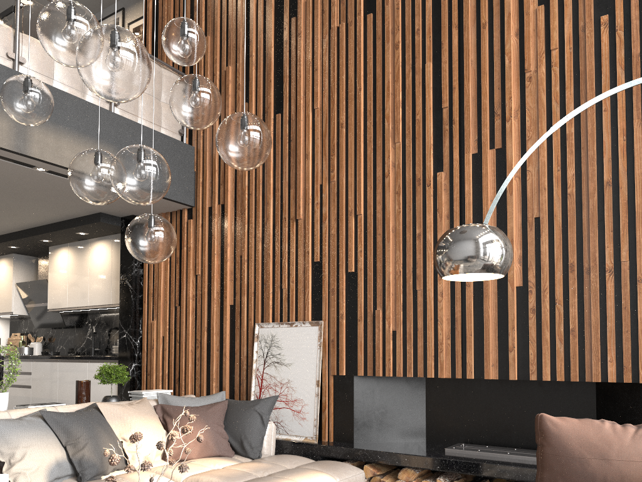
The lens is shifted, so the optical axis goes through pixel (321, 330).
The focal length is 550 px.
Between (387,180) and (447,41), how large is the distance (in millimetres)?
1079

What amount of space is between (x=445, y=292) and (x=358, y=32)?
2.28 metres

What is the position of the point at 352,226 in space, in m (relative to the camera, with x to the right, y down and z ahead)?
(0.26, -0.84, 4.45)

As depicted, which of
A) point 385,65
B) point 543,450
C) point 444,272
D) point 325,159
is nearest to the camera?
point 444,272

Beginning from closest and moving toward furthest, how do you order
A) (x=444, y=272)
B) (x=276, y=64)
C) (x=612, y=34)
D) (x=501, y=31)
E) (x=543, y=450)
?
(x=444, y=272), (x=543, y=450), (x=612, y=34), (x=501, y=31), (x=276, y=64)

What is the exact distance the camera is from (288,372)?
15.4 feet

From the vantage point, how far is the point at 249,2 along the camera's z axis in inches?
205

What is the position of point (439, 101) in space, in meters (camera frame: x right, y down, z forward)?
(0.89, -1.71, 4.10)

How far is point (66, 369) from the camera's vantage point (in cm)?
639

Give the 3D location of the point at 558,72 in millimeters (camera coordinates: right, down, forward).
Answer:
(1577, -1708, 3637)

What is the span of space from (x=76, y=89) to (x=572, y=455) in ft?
14.9

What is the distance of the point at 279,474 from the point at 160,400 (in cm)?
141

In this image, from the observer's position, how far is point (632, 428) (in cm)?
250

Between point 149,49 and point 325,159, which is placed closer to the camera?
point 325,159

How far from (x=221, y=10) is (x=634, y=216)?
4.30m

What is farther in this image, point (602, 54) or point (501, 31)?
point (501, 31)

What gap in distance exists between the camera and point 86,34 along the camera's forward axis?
1.74 metres

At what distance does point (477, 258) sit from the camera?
7.00 ft

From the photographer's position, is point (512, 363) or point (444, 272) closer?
point (444, 272)

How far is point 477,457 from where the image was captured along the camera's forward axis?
3.81 meters

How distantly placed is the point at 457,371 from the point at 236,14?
13.2ft

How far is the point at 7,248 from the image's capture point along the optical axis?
7.18 meters

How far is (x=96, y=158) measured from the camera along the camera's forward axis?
2303 millimetres
